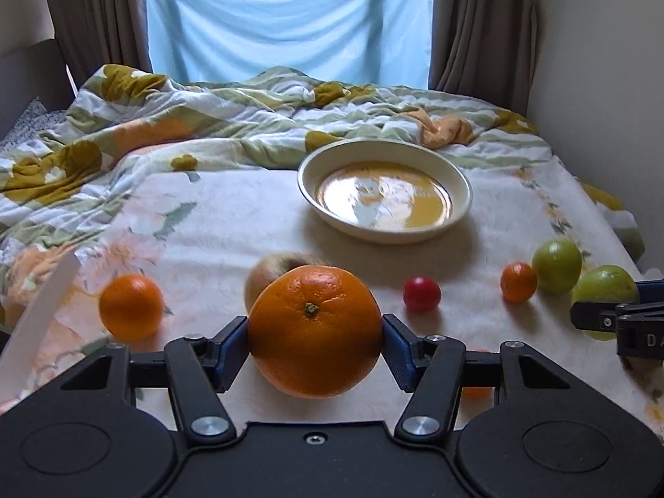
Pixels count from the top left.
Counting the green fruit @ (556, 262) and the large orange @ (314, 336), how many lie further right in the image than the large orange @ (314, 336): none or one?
one

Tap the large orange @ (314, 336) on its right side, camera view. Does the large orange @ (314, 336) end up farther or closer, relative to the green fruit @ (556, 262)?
farther

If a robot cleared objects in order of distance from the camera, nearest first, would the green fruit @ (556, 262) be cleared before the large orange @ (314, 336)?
no

